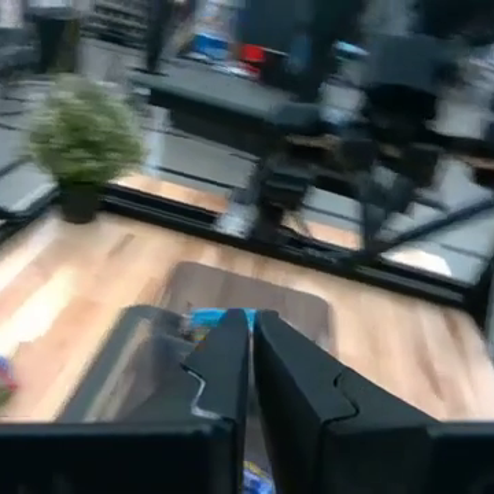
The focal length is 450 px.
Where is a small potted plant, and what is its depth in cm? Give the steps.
Position in the image: (85, 142)
Edge pixels: (52, 177), (119, 97)
Apparent span = √((119 − 52)² + (177 − 97)²) = 104 px
Physical span ≈ 15.2 cm
Depth = focal length × physical span / apparent span = 450 × 15.2 / 104 = 65.8 cm
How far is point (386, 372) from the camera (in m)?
0.573
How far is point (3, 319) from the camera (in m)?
0.517
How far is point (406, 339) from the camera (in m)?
0.641
